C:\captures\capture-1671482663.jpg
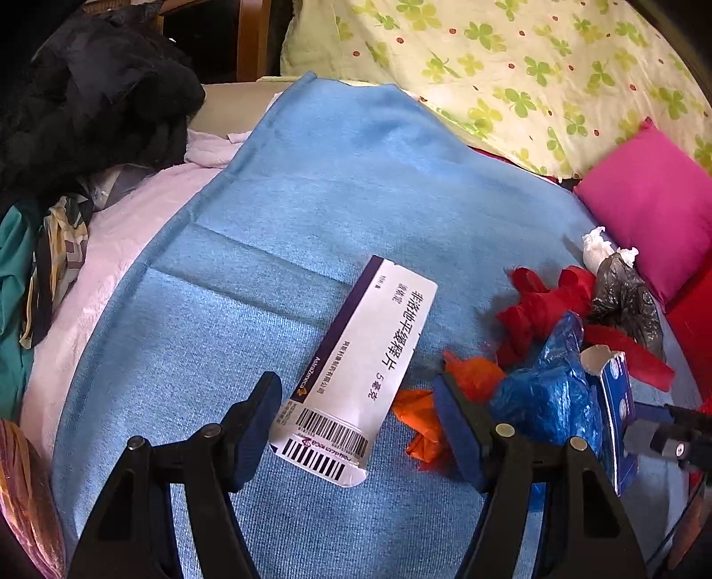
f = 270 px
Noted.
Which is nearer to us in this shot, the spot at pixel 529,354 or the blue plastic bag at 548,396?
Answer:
The blue plastic bag at 548,396 is closer.
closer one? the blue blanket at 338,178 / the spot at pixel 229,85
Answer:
That's the blue blanket at 338,178.
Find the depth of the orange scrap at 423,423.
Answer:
Close to 11.6 centimetres.
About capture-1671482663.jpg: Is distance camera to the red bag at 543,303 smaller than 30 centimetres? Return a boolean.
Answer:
True
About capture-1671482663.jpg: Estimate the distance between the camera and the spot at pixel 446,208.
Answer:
26.3 centimetres, roughly.
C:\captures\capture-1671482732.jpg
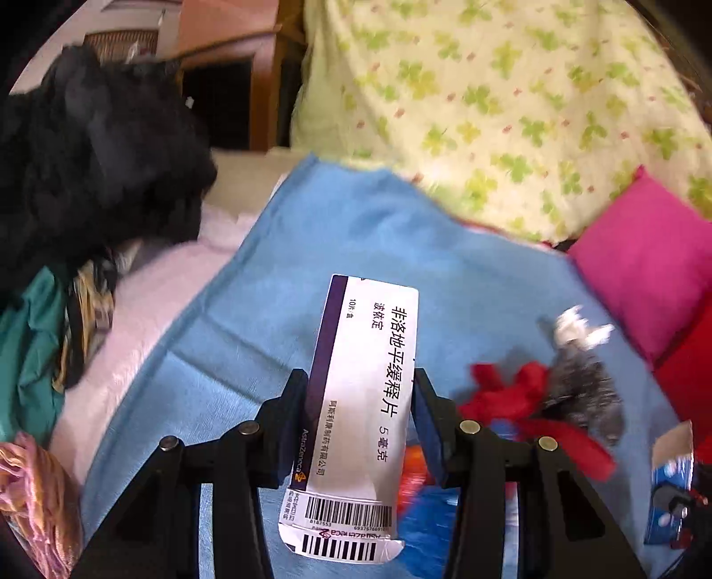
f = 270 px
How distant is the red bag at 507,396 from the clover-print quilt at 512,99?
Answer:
~85.2 centimetres
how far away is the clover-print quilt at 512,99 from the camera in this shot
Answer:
Somewhere near 54.0 centimetres.
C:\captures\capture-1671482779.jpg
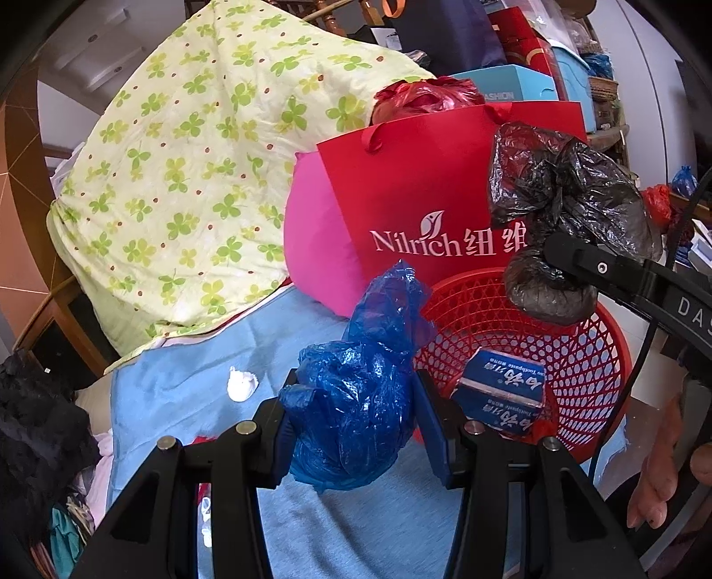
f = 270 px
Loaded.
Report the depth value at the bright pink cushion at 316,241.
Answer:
That's 50.0 centimetres.
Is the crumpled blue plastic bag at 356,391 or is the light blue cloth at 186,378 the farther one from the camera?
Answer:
I think the light blue cloth.
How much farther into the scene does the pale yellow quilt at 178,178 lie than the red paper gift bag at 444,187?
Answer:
About 50.3 centimetres.
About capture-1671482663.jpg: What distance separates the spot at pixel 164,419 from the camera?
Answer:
Close to 11.1 centimetres.
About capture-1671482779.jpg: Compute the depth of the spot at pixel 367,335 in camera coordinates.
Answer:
Approximately 12.5 centimetres.
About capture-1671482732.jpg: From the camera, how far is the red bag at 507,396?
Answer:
Its depth is about 19.7 centimetres.
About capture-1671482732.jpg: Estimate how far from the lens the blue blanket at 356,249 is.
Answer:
I'd estimate 39.7 centimetres.
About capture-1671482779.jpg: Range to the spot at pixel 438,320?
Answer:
It's roughly 30.2 centimetres from the lens.
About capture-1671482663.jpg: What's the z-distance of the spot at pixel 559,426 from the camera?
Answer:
Maybe 8.0 centimetres.
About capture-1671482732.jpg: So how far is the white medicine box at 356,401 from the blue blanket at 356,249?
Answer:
That's roughly 31.8 centimetres.
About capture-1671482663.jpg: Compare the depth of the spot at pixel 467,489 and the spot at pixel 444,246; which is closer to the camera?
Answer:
The spot at pixel 467,489 is nearer.
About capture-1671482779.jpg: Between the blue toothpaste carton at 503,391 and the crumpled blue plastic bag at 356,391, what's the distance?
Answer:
I get 18.4 centimetres.
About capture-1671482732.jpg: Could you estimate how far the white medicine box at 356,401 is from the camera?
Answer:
Roughly 10.1 centimetres.
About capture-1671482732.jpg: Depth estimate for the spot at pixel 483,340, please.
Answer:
Estimated at 28.5 centimetres.
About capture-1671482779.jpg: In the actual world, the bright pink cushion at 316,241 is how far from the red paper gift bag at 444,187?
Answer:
About 29.7 centimetres apart.
